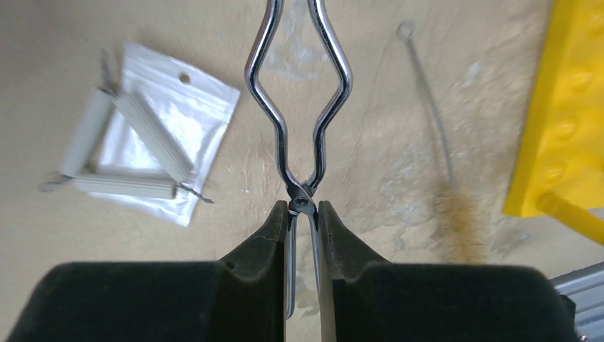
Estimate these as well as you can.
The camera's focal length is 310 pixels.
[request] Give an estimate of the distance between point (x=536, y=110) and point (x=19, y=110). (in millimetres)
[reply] 306 millimetres.
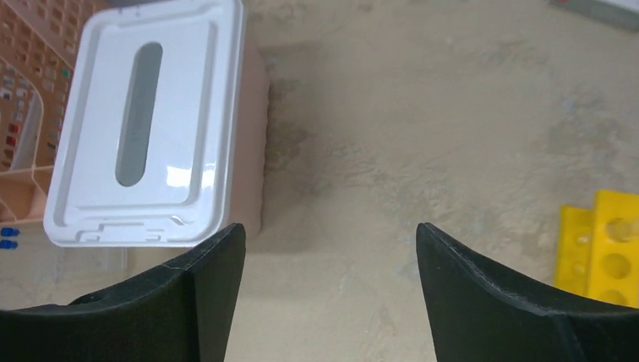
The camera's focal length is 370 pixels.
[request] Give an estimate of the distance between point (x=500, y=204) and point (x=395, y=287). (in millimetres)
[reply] 160 millimetres.
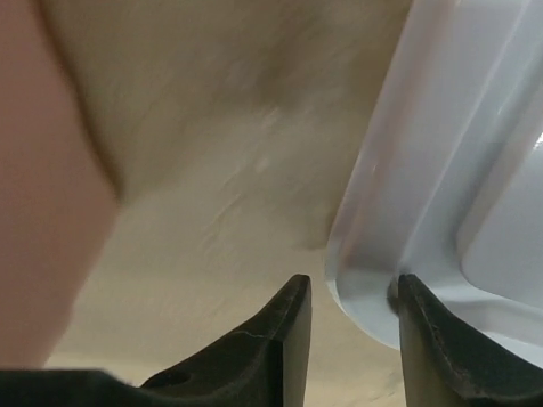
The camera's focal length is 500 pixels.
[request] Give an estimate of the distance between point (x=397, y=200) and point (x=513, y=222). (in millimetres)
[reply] 36 millimetres.
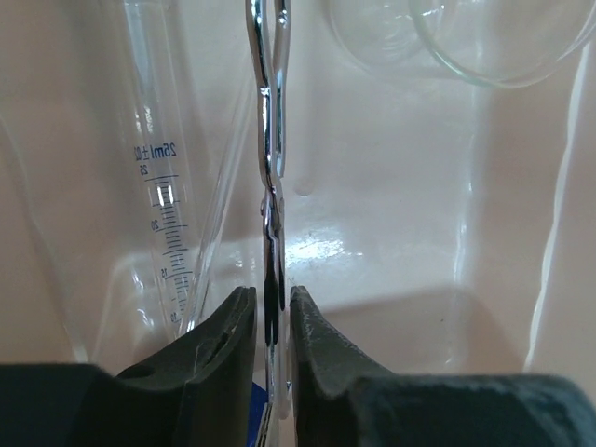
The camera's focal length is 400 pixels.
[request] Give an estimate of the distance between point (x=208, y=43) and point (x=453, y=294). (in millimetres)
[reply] 164 millimetres.
